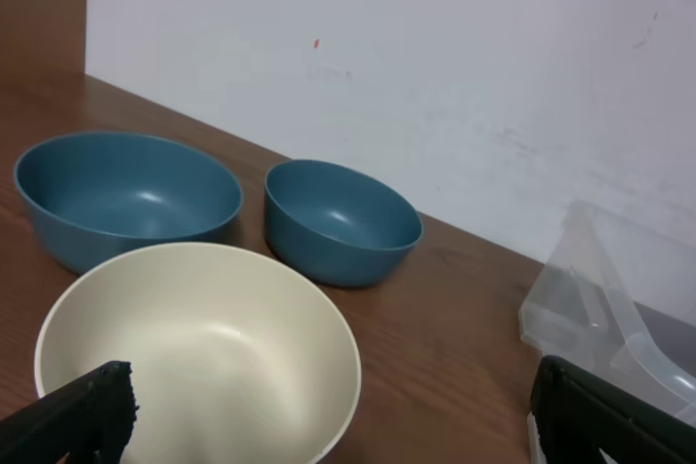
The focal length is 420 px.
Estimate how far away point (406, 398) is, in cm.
31.9
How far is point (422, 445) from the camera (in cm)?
29.0
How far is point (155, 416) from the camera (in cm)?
24.1
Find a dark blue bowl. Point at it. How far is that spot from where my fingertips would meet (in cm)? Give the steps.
Where the fingertips would meet: pixel (321, 381), depth: about 9.5 cm
Dark blue bowl: pixel (125, 192), depth: about 40.2 cm
Ahead = object depth - fingertip depth = 40.2 - 9.5 = 30.7 cm
Right of the fingertips: about -19.2 cm
Down from the fingertips: about -7.3 cm
Total distance = sqrt(ahead^2 + right^2 + down^2) = sqrt(30.7^2 + (-19.2)^2 + (-7.3)^2) = 36.9 cm
